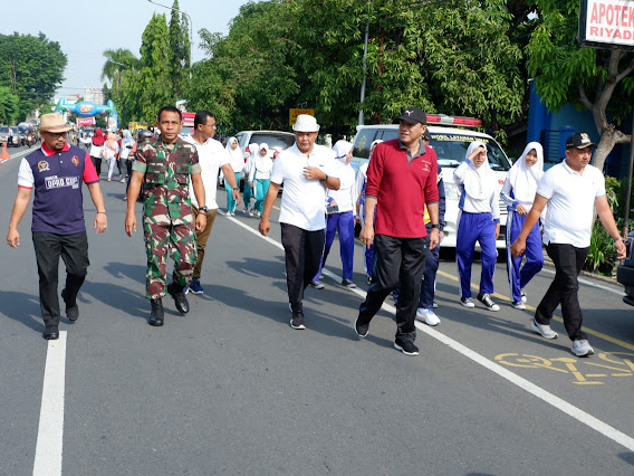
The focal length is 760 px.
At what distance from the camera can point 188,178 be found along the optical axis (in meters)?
6.92

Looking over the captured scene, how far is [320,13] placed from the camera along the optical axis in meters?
25.4

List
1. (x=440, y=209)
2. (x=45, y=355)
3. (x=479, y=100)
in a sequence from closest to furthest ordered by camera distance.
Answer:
(x=45, y=355), (x=440, y=209), (x=479, y=100)

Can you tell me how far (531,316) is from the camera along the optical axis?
776cm

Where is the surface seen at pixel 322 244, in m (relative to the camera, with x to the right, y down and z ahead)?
(0.05, 0.06, 6.96)

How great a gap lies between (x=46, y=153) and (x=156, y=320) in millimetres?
1722

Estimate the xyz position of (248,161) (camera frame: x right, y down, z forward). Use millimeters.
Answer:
(-1493, -1663, 16501)

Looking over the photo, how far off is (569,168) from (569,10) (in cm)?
1051

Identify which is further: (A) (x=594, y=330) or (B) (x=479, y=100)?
(B) (x=479, y=100)

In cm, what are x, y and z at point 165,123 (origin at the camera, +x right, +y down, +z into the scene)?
(-133, -101, 670)

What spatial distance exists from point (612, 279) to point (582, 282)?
600mm

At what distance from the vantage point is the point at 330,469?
12.9 feet

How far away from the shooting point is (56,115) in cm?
637

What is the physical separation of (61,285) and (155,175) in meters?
2.41

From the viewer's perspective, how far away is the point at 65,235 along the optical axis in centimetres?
638

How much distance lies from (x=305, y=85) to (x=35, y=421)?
2940 cm

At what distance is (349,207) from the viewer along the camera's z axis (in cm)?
922

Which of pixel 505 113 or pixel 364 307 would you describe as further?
pixel 505 113

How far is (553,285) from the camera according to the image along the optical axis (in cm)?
665

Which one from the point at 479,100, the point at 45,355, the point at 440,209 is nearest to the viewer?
the point at 45,355

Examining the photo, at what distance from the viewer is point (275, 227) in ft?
47.2

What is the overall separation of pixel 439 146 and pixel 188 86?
2948 centimetres
